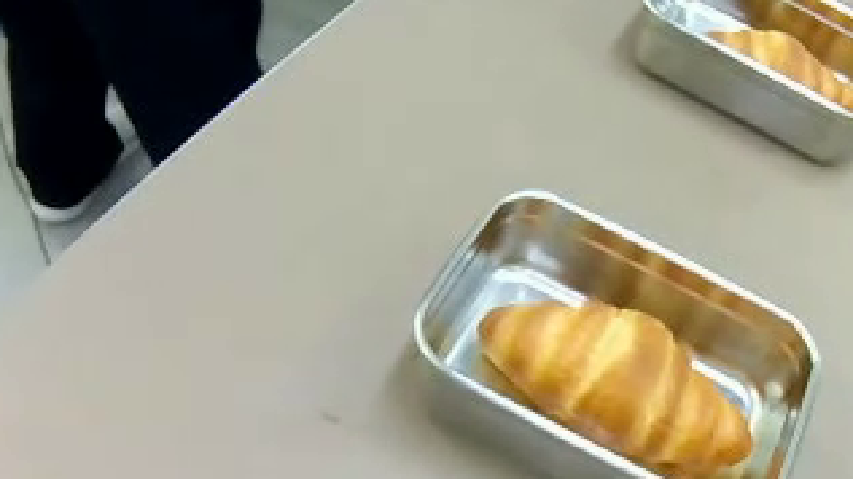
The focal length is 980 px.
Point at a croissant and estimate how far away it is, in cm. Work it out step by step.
Pixel: (596, 367)
Opposite edges: (491, 313), (749, 441)
Span in the image = sqrt((749 - 491)**2 + (441 - 313)**2) = 288 px
True span ~ 14.3 cm
Depth = focal length * true span / span in the image = 980 * 14.3 / 288 = 48.7 cm
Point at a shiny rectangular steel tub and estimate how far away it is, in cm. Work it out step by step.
Pixel: (536, 251)
Opposite edges: (440, 279), (796, 457)
Span in the image = sqrt((796 - 440)**2 + (457 - 279)**2) = 398 px
True span ~ 18.9 cm
Depth = focal length * true span / span in the image = 980 * 18.9 / 398 = 46.5 cm
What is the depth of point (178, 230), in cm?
50.7
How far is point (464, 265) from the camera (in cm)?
47.5
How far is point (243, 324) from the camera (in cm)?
48.0
